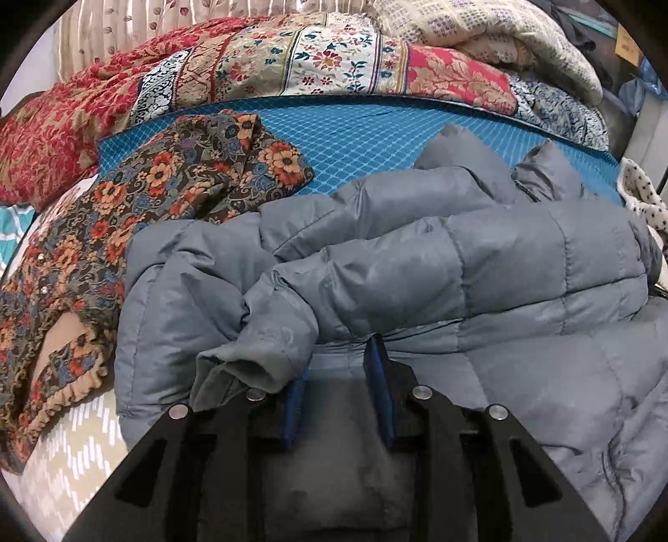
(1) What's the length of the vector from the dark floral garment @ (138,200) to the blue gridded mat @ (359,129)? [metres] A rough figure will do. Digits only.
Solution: 0.25
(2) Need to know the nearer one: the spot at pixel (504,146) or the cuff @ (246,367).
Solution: cuff @ (246,367)
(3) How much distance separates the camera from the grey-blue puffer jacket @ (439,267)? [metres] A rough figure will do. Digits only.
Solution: 0.10
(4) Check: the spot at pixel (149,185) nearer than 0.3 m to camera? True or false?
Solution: True.
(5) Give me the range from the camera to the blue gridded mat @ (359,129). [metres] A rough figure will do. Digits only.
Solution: 0.27
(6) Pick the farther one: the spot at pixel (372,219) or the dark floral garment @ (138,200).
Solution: dark floral garment @ (138,200)
